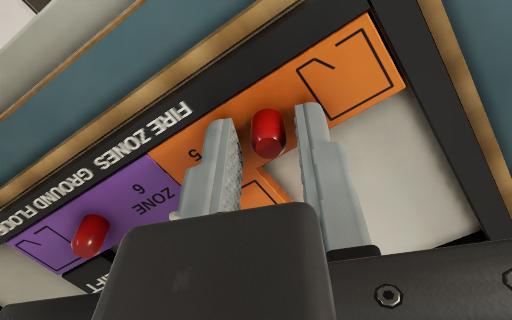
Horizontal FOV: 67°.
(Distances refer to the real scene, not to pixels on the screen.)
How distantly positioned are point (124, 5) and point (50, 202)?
0.336ft

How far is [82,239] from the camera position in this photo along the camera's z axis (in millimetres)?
184

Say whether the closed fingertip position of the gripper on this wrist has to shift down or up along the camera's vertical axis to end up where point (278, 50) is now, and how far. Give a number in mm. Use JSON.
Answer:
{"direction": "up", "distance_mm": 29}

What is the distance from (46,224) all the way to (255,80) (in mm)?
136

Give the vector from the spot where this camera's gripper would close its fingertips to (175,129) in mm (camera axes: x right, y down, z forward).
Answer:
(-39, -1, 6)

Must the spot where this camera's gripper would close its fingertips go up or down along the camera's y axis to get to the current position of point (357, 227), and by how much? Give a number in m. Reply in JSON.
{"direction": "down", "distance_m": 0.028}

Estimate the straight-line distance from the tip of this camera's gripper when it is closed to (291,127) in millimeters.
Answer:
11

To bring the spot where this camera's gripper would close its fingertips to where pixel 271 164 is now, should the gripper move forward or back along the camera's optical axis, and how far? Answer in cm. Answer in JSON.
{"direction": "forward", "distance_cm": 2.7}

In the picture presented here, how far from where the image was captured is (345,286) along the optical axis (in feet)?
0.228

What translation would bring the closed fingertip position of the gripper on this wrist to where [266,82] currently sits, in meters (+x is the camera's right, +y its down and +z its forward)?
(-0.001, -0.018, -0.008)

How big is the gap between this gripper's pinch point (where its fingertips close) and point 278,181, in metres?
0.041

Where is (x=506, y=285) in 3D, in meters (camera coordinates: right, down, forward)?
(0.041, 0.020, 0.063)

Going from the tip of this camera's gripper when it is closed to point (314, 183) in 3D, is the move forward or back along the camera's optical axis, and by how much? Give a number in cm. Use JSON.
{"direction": "back", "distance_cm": 4.6}

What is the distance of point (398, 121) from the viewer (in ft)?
0.558

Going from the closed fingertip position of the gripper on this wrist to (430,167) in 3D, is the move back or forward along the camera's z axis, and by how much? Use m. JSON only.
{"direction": "forward", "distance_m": 0.027}

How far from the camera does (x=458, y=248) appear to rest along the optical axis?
0.070 metres

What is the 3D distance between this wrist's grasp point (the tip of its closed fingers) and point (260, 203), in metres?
0.046

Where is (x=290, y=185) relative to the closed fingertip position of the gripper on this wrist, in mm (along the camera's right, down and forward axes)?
(13, 24, 35)

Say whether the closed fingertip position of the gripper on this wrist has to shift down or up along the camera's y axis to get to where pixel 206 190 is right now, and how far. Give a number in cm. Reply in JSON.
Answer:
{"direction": "down", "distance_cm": 2.1}

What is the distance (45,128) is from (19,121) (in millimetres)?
12
